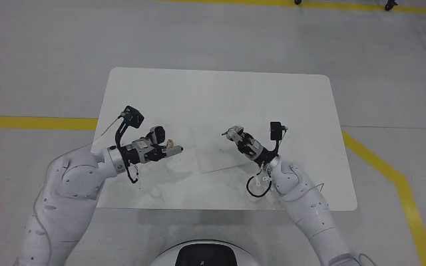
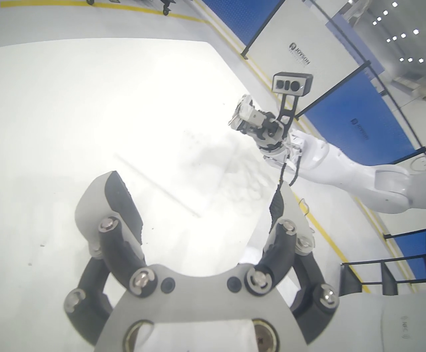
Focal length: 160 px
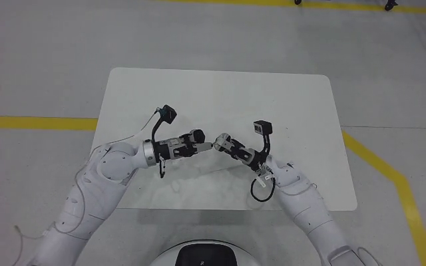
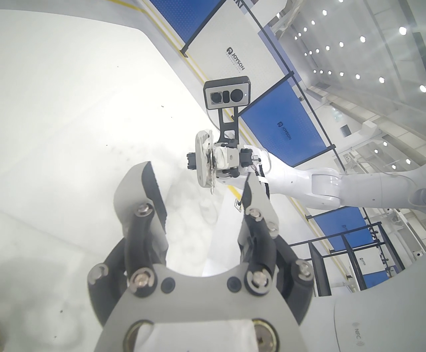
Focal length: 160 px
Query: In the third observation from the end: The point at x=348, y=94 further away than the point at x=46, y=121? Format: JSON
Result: {"value": true}
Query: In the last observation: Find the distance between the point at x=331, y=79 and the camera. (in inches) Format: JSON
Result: {"value_in": 215.0}
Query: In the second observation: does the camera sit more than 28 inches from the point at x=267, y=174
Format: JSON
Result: {"value": false}
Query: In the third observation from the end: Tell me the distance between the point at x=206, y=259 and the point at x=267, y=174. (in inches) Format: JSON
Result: {"value_in": 13.5}
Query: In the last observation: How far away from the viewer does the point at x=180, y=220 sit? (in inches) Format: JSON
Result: {"value_in": 13.0}
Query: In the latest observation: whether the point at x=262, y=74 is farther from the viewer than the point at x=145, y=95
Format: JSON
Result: {"value": true}
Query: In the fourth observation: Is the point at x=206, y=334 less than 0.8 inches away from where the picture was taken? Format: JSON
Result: {"value": false}
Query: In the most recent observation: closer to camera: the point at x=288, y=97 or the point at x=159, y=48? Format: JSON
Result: {"value": "point at x=159, y=48"}
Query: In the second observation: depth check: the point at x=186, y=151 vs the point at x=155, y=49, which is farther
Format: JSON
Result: {"value": "point at x=155, y=49"}
